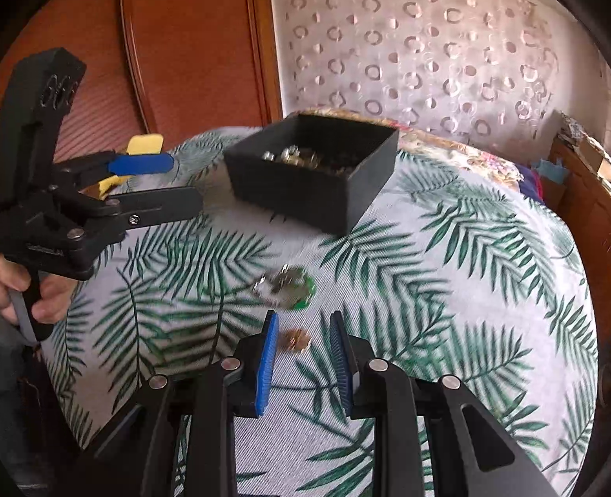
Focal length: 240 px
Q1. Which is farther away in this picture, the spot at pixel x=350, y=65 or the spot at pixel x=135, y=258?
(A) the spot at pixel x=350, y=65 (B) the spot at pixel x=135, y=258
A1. A

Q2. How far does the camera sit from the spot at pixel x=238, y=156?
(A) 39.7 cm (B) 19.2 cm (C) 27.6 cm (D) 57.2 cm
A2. B

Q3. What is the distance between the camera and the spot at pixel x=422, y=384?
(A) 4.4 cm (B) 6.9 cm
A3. B

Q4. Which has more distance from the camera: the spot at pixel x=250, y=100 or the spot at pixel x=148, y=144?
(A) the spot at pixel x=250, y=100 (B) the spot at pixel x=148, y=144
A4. A

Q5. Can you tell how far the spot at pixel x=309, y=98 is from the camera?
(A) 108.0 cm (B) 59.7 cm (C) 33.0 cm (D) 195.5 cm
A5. D

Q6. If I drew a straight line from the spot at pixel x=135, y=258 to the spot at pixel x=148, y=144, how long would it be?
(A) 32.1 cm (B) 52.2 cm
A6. B

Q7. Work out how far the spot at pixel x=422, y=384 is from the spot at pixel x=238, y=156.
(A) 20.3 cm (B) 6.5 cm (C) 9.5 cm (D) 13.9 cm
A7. A

